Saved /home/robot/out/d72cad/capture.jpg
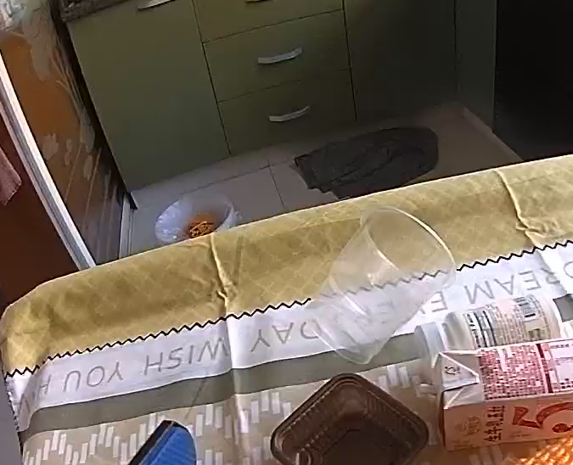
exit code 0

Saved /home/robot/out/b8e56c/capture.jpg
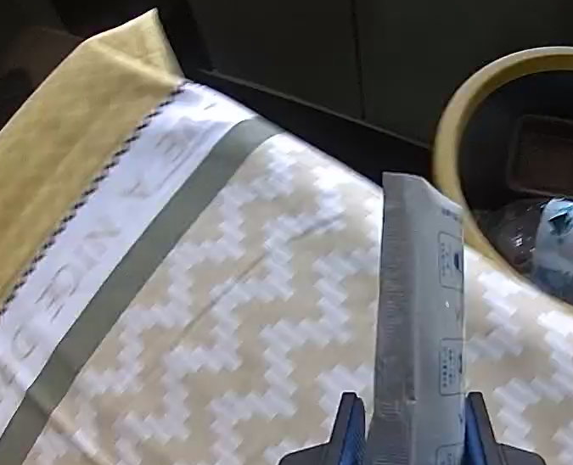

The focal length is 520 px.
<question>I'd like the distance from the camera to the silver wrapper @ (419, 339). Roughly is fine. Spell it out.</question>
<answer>ten centimetres</answer>
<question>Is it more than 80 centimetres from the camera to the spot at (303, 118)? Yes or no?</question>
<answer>yes</answer>
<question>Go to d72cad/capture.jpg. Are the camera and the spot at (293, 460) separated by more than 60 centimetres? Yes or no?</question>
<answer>no</answer>
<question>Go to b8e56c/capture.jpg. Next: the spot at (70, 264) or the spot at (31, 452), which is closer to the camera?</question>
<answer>the spot at (31, 452)</answer>
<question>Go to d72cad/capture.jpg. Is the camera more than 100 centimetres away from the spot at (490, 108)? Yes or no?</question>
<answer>yes</answer>
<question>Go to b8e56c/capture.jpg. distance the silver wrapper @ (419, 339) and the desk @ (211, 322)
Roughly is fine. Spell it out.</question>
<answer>seventeen centimetres</answer>
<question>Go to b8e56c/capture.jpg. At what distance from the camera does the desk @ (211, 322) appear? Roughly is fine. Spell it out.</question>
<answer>twenty-five centimetres</answer>
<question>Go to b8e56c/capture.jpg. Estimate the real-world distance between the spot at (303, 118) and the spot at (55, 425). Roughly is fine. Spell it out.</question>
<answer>ninety-six centimetres</answer>
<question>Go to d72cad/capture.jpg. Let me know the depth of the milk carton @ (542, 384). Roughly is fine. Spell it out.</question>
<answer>twenty-three centimetres</answer>
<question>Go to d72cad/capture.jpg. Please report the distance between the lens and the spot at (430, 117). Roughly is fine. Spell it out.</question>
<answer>one hundred ninety-three centimetres</answer>
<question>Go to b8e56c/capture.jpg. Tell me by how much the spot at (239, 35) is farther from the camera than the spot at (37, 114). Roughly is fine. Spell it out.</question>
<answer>seventy-one centimetres</answer>
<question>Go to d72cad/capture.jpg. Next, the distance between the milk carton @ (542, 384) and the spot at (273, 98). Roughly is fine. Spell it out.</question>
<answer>one hundred sixty-four centimetres</answer>
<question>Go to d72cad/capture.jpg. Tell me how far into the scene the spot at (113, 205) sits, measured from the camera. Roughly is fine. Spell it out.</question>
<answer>one hundred seventy-two centimetres</answer>
